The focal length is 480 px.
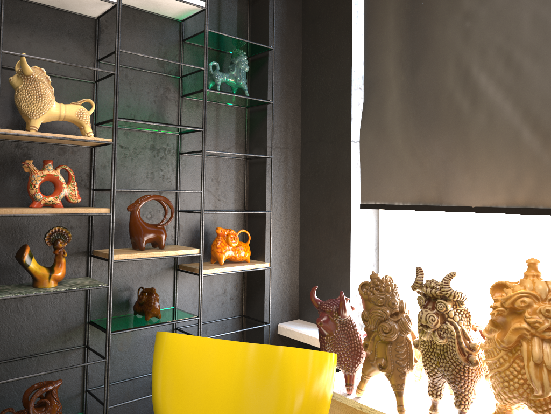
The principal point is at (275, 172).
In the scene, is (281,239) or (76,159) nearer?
(76,159)

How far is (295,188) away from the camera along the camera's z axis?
3.15 m

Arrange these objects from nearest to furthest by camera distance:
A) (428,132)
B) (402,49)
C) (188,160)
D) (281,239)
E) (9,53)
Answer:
1. (9,53)
2. (428,132)
3. (402,49)
4. (188,160)
5. (281,239)

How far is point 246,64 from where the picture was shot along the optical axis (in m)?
2.93

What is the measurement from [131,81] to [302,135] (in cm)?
116

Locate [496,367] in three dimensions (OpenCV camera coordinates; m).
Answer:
(0.70, 0.62, 1.51)

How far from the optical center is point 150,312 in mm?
2411

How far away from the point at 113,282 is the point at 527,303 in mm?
1952

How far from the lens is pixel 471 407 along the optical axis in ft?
6.26

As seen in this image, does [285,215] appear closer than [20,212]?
No

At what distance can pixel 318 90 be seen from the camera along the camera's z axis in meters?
3.10

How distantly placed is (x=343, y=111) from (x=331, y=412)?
5.46ft

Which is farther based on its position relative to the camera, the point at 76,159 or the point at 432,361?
the point at 76,159

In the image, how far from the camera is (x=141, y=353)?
2606 mm

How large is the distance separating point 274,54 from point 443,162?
1.22m

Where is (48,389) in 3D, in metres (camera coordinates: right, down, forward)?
(-1.00, 0.96, 2.10)

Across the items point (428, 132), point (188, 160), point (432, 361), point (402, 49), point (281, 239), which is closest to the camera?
point (432, 361)

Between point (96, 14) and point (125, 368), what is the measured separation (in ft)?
6.11

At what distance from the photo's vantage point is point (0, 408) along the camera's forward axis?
2.15m

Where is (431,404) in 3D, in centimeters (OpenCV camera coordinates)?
(59, 88, 181)

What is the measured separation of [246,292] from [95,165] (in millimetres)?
1269

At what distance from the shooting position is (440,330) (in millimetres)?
1702

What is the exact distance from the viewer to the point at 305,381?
4.78ft
